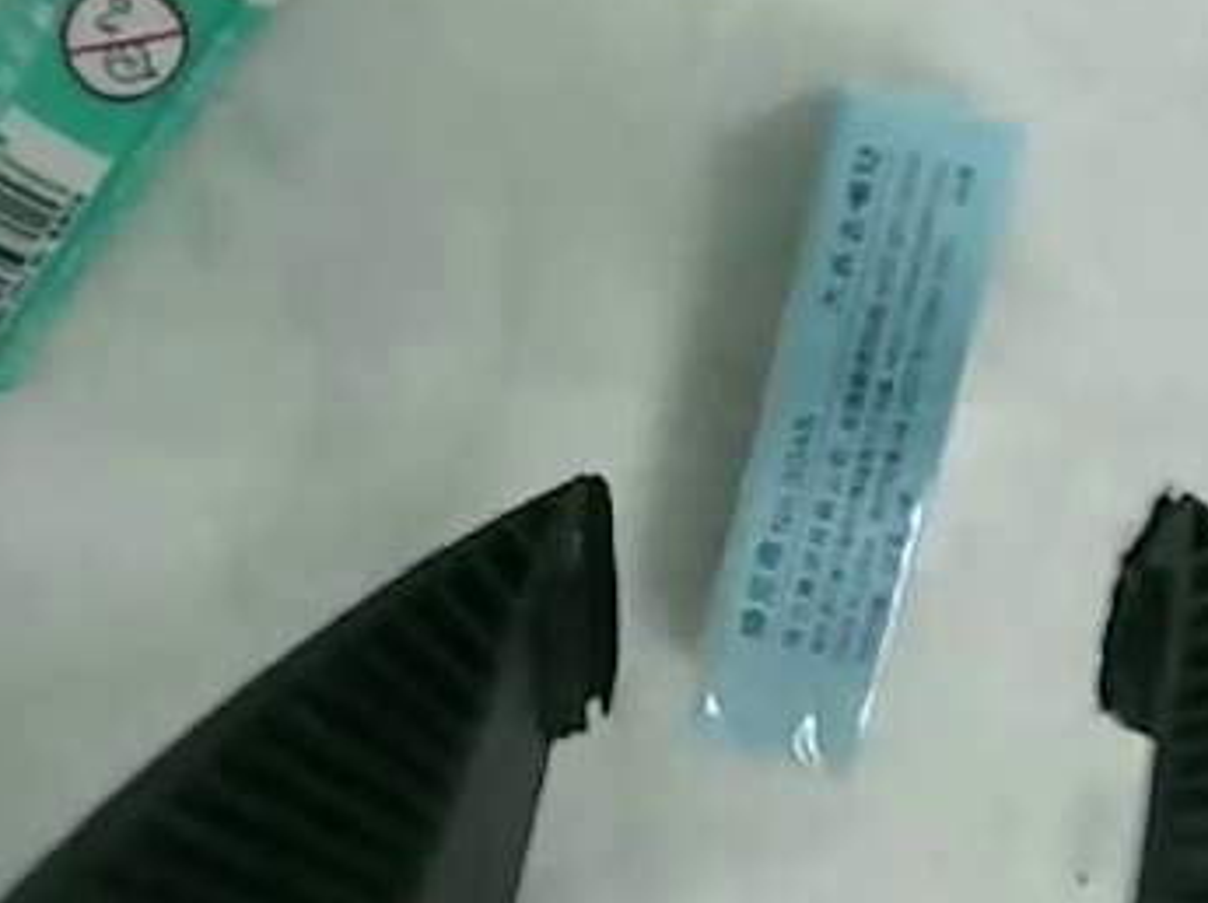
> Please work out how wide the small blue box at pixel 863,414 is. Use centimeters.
1.6 centimeters.
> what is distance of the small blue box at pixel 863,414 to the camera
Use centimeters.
13.5 centimeters.
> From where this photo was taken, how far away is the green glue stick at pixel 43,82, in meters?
0.126 meters.
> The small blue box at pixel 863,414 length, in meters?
0.060 meters.
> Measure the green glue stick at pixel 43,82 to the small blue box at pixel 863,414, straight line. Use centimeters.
7.2 centimeters.
